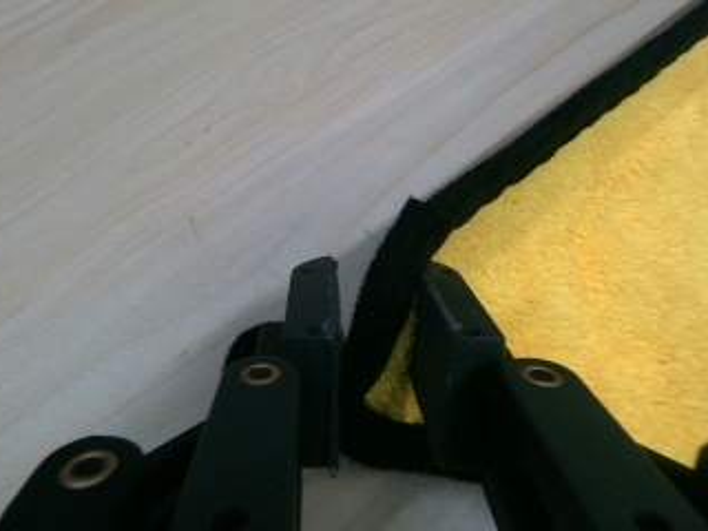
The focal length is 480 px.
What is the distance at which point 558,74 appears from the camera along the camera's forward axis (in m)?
0.17

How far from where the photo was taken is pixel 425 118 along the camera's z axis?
0.533 ft

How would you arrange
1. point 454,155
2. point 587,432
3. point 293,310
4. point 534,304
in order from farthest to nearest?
1. point 454,155
2. point 534,304
3. point 293,310
4. point 587,432

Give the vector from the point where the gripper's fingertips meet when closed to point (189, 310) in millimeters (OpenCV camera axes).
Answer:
(-49, 5, 17)

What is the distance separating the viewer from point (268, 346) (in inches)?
3.34

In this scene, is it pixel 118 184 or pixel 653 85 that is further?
pixel 653 85

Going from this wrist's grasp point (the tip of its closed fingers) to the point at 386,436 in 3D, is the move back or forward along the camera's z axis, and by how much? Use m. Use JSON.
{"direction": "back", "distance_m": 0.019}

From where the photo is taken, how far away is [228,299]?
5.21 inches

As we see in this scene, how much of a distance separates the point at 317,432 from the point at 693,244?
0.13 m

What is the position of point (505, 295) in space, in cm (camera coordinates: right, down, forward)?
(4.2, 0.8, 13.6)

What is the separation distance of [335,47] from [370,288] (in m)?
0.11

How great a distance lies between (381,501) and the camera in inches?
4.47

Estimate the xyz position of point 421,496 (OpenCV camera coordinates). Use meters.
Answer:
(0.015, 0.052, 0.109)

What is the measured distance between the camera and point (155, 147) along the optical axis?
151 millimetres

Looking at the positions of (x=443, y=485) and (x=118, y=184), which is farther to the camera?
(x=118, y=184)

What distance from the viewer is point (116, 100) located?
0.519 feet

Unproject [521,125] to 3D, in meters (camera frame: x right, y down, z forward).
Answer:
(0.056, -0.047, 0.164)

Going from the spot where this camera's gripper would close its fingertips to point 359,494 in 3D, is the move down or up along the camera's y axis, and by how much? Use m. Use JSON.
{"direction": "down", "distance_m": 0.045}

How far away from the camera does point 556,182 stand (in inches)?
5.93

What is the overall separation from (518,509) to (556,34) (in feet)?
0.57

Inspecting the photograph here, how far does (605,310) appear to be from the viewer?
0.449ft

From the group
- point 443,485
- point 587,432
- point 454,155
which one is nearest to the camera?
point 587,432

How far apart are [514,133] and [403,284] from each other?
0.299ft

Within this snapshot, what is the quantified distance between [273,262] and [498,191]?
2.69 inches

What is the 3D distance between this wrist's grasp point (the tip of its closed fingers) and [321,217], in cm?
4.0

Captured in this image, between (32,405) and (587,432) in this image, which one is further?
(32,405)
